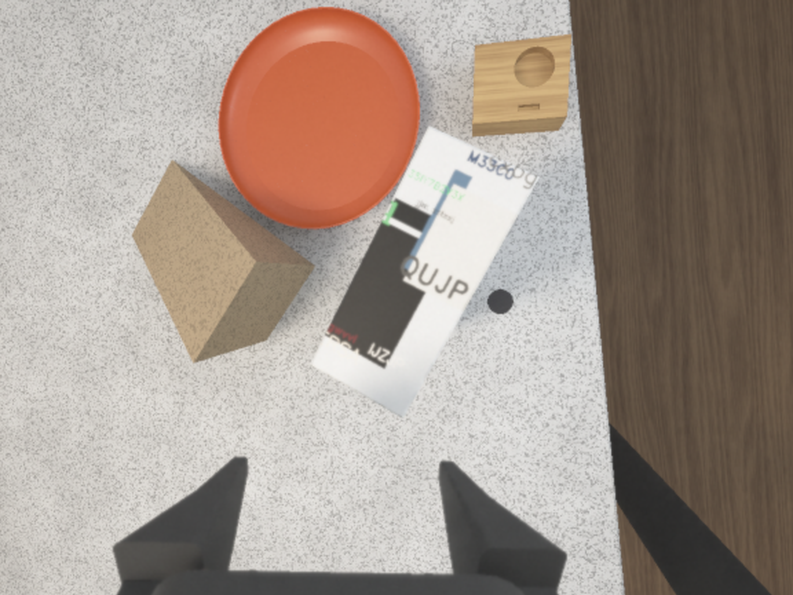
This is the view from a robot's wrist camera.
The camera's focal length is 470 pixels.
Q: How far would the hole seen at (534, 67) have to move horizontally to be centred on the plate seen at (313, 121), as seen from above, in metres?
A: 0.176 metres.
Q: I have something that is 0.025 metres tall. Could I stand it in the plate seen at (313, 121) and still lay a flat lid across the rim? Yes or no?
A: No.
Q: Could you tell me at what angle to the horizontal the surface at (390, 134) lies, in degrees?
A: 0 degrees.
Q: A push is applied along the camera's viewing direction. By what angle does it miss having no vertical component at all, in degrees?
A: 81 degrees.
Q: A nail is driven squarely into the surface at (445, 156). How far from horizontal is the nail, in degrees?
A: 90 degrees.
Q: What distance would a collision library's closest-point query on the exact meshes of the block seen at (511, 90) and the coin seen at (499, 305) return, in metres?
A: 0.126 metres.
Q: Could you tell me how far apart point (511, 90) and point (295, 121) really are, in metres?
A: 0.186 metres.
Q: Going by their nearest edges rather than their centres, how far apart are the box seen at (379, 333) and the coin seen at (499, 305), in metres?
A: 0.017 metres.
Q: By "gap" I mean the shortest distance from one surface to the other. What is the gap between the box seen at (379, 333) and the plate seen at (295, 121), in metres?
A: 0.057 metres.
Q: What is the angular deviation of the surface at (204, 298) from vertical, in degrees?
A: 56 degrees.
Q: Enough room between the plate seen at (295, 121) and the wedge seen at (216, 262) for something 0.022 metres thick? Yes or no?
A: No.
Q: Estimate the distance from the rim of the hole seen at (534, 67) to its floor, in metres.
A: 0.010 metres.
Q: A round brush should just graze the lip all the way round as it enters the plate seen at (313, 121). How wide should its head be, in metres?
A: 0.178 metres.
